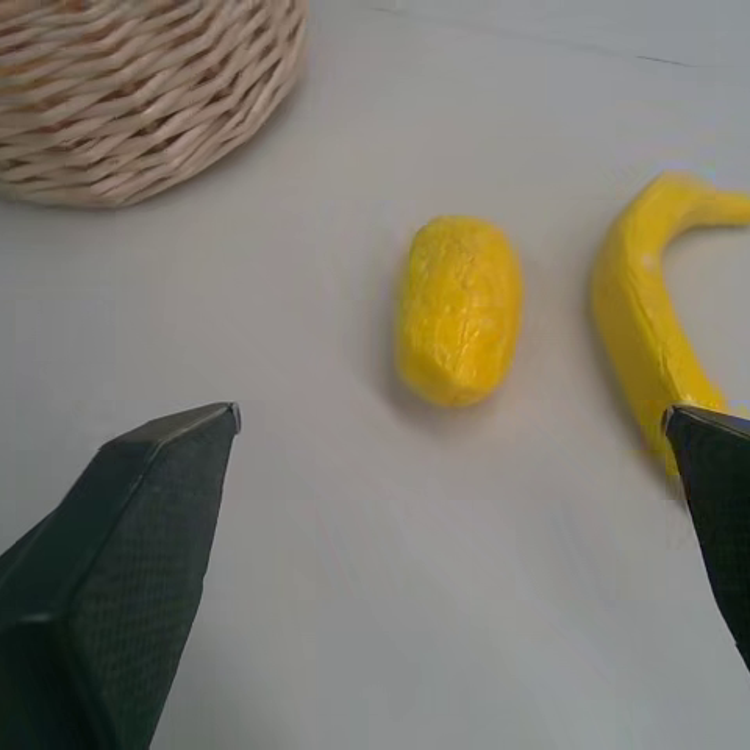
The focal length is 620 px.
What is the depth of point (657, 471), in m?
0.222
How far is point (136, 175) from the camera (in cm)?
26.3
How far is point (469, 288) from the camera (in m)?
0.212
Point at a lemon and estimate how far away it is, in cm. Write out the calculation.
Position in the image: (463, 280)
Opposite edges: (398, 304), (519, 318)
Size in pixels = √((519 - 398)² + (318 - 304)²) = 122 px
Physical size ≈ 4.4 cm
Distance = focal length · physical size / size in pixels = 620 · 4.4 / 122 = 22.4 cm
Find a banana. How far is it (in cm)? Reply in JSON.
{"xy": [660, 374], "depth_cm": 20.6}
